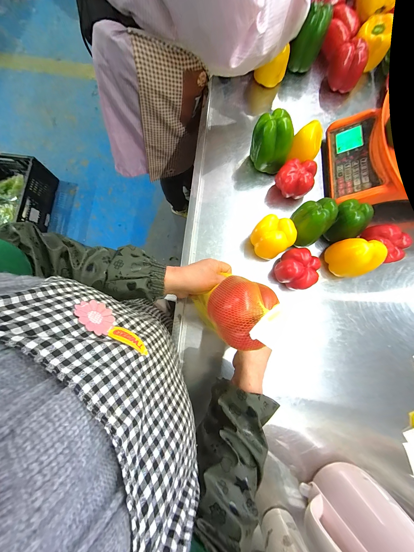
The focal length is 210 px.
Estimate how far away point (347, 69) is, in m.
0.538
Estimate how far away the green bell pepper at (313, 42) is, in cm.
58.3
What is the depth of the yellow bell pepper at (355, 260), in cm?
46.9
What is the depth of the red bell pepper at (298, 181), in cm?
51.6
